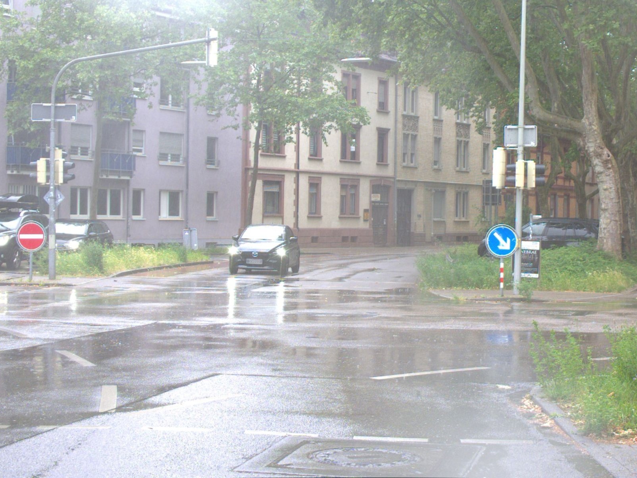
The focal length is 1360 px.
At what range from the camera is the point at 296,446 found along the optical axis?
8885mm

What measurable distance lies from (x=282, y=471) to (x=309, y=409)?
2.64 meters

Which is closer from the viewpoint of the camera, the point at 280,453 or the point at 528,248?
the point at 280,453

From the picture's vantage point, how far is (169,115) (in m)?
67.0

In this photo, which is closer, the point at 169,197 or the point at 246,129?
the point at 169,197

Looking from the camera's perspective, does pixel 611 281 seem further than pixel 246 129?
No

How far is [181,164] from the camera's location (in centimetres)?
6786

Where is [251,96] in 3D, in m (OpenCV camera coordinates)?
(-3.57, -7.51, 72.81)

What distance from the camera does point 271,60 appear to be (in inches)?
2465

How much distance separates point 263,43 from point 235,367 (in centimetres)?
5221

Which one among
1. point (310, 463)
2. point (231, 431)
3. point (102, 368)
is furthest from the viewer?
point (102, 368)

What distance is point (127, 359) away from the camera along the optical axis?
30.2m

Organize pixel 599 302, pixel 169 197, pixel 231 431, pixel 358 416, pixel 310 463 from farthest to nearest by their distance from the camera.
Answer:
pixel 169 197
pixel 599 302
pixel 358 416
pixel 231 431
pixel 310 463

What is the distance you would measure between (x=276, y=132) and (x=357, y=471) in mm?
67692

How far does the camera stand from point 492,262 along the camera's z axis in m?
33.5

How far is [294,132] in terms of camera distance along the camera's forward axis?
76094 mm

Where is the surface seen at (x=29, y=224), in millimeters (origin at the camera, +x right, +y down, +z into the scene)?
(-6326, -322, 29974)

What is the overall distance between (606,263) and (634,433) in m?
26.3

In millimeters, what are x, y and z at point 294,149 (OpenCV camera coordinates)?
(-1371, -4964, 76038)

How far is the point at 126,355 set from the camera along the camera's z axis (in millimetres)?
30133

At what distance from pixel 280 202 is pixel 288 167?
6.77 ft

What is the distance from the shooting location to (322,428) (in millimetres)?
9735

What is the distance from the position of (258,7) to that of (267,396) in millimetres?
56332
